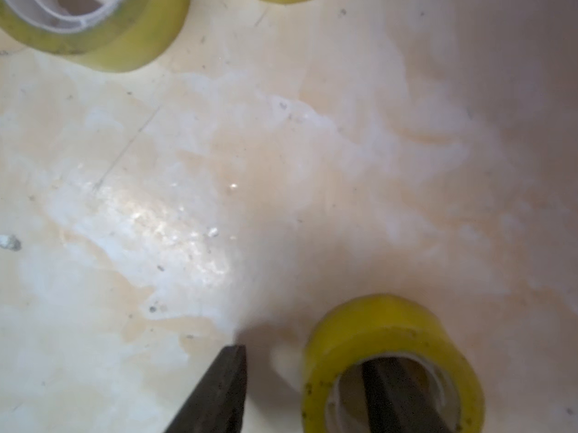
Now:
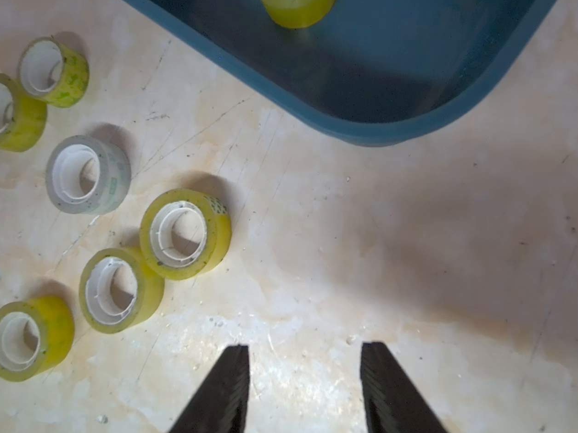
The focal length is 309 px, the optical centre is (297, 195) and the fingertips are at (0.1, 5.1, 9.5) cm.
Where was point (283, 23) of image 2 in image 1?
out of view
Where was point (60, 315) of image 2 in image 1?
out of view
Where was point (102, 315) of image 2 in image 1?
[29, 6]
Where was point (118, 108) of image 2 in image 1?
out of view
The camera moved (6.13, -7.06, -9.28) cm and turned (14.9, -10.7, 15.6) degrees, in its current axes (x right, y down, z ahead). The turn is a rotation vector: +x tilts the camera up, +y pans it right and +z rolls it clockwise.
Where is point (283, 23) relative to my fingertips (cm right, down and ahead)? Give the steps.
In image 1: out of view, so can't triangulate
Estimated depth ≈ 18.6 cm
Right of the camera ≈ -0.9 cm
Down from the camera ≈ -9.7 cm
Offset = (right, down, depth) - fingertips = (-0.9, -9.7, 18.6) - (0.1, 5.1, 9.5) = (-1.0, -14.8, 9.1) cm
Would closing now pinch that exact spot? no
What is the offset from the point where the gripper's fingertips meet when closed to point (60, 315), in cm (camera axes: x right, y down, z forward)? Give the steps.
In image 1: out of view, so can't triangulate
Estimated depth ≈ 19.9 cm
Right of the camera ≈ -15.3 cm
Down from the camera ≈ 7.2 cm
Offset = (right, down, depth) - fingertips = (-15.3, 7.2, 19.9) - (0.1, 5.1, 9.5) = (-15.4, 2.1, 10.4) cm
Would closing now pinch that exact spot? no
